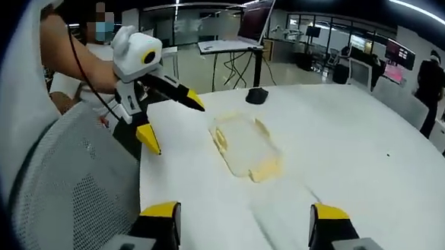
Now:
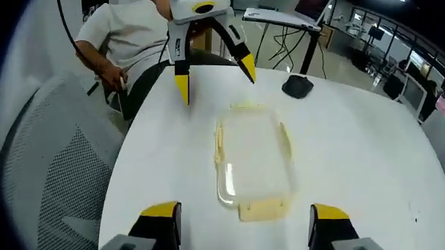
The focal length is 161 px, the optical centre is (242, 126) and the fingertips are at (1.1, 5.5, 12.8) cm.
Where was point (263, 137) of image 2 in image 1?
[246, 132]
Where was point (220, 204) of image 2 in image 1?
[235, 175]
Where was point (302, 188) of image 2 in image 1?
[285, 152]
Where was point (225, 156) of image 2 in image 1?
[225, 148]
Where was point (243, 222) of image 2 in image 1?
[256, 182]
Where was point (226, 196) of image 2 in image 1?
[236, 170]
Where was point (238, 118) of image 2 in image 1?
[224, 124]
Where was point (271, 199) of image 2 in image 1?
[269, 162]
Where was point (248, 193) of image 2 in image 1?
[251, 164]
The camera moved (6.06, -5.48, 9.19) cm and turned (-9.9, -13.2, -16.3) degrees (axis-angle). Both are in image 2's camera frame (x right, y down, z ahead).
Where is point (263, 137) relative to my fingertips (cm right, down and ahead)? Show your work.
In image 1: (246, 132)
Lens distortion: small
With the camera's turn undone = (246, 132) rotated by (9.9, 13.2, 16.3) degrees = (286, 110)
Disparity in y = 110 - 137 = -27 px
Pixels from centre = 110 - 126 = -16 px
Depth = (focal length × move down - pixels from centre × move ahead) / disparity = (161 × (-5.48) - (-16) × 9.19) / (-27) = (-882.28 - (-147.04)) / (-27) = -735.24 / (-27) = 27.2 cm
Right of the camera = (x - centre x) × depth / focal length = (263 - 242) × 27.2 / 161 = 3.5 cm
Down from the camera = (y - centre y) × depth / focal length = (137 - 126) × 27.2 / 161 = 1.9 cm
From the fingertips = (right, down, depth) - fingertips = (3.5, 1.9, 27.2) - (1.1, 5.5, 12.8) = (2.4, -3.6, 14.4) cm
Between the fingers? no
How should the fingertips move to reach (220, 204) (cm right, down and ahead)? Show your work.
In image 1: (235, 175)
Lens distortion: too large to triangulate
Estimated depth ≈ 18.1 cm
Right of the camera ≈ -2.7 cm
Down from the camera ≈ 9.6 cm
From the fingertips = (right, down, depth) - fingertips = (-2.7, 9.6, 18.1) - (1.1, 5.5, 12.8) = (-3.8, 4.1, 5.3) cm
Between the fingers? no
